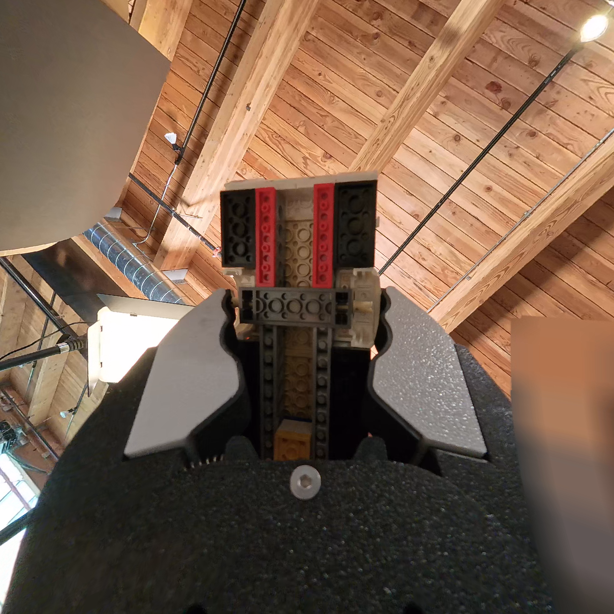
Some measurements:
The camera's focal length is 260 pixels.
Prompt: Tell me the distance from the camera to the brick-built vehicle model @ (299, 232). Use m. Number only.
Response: 0.12

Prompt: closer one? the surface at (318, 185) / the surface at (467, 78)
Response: surface at (318, 185)

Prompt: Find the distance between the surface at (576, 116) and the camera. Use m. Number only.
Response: 1.75

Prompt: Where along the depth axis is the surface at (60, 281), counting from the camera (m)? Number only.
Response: 2.47

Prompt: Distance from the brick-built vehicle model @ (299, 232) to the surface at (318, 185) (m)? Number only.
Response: 0.02

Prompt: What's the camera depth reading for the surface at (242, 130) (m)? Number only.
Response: 2.40

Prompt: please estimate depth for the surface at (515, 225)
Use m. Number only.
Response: 1.97

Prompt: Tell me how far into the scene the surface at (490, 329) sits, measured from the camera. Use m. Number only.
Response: 2.16

